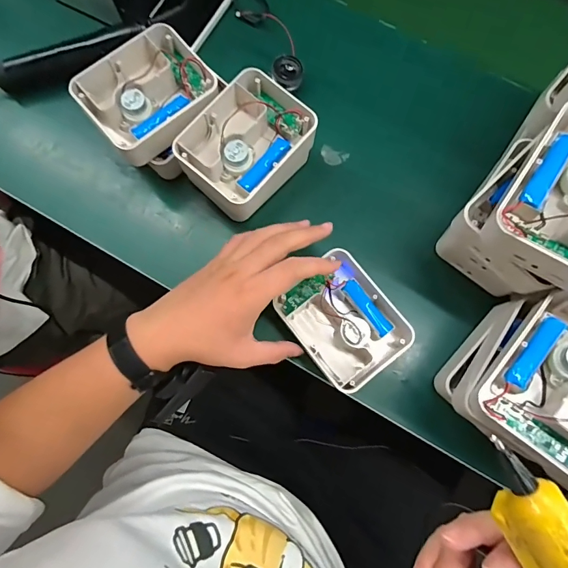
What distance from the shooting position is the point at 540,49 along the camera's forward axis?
1.699ft

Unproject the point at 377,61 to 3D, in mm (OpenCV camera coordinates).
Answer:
(133, -314, 557)

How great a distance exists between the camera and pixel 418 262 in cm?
47.3

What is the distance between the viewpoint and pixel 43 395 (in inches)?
14.39

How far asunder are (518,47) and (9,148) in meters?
0.679

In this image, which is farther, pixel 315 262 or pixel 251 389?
pixel 251 389

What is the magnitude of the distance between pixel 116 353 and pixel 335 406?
0.367 meters

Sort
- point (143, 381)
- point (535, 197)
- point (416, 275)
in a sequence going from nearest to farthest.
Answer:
point (535, 197) < point (143, 381) < point (416, 275)

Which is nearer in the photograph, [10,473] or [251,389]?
[10,473]

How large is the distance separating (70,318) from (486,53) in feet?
2.365

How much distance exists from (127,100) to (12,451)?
35.3cm

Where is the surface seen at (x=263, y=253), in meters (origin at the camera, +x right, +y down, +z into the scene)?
(-0.019, -0.028, 0.370)

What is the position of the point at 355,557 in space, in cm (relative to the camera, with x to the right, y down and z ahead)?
(10.0, 38.3, 53.9)

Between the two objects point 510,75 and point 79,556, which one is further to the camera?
point 510,75

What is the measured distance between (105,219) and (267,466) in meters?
0.416

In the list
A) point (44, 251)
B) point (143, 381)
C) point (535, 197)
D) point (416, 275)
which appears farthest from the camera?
point (44, 251)

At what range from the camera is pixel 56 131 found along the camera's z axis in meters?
0.493

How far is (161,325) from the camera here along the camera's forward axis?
353 mm

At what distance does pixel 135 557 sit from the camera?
0.273m

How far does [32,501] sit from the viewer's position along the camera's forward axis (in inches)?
13.93

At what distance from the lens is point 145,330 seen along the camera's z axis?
353 mm

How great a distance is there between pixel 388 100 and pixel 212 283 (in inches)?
15.87

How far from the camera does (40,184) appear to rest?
0.483m
